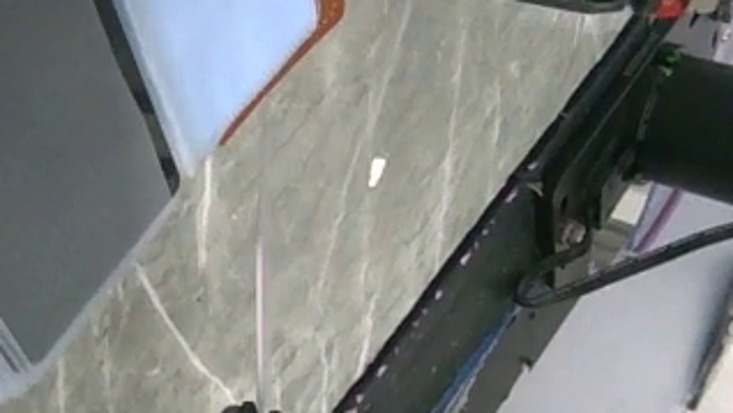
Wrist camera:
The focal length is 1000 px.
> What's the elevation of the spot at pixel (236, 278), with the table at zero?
0.0 centimetres
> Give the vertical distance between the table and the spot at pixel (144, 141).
1.7 centimetres
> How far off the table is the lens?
15.7 centimetres
